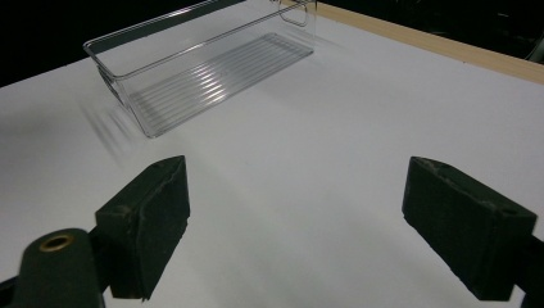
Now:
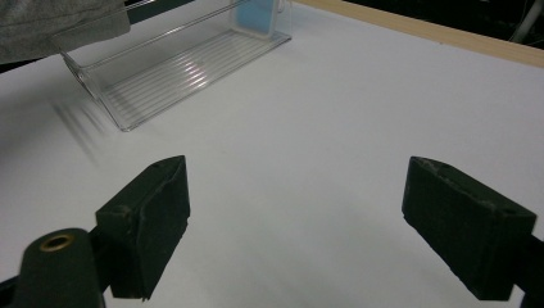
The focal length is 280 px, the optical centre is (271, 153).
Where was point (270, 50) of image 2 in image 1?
[292, 63]
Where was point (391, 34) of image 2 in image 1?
[415, 49]
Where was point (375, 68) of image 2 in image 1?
[398, 84]
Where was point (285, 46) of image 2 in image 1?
[307, 59]
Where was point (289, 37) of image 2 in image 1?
[311, 50]
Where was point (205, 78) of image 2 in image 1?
[230, 88]
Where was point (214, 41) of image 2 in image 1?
[238, 52]
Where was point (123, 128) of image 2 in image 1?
[149, 135]
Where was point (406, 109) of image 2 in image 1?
[430, 126]
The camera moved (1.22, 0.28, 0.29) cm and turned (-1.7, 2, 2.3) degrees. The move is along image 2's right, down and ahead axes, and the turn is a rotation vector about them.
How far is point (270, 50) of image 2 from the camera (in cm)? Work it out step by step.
Match in image 1: (292, 63)
Lens distortion: small
With the camera's turn undone = (292, 63) rotated by (1.7, -2, -2.3) degrees = (279, 53)
Shift in x = 279 - 270 = 9 px, too small to triangulate
Depth by eye ≈ 36.3 cm
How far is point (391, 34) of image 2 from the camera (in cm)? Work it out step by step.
Match in image 1: (415, 49)
Lens distortion: small
With the camera's turn undone = (415, 49) rotated by (1.7, -2, -2.3) degrees = (400, 36)
Shift in x = 400 - 391 = 9 px, too small to triangulate
Depth by eye ≈ 37.3 cm
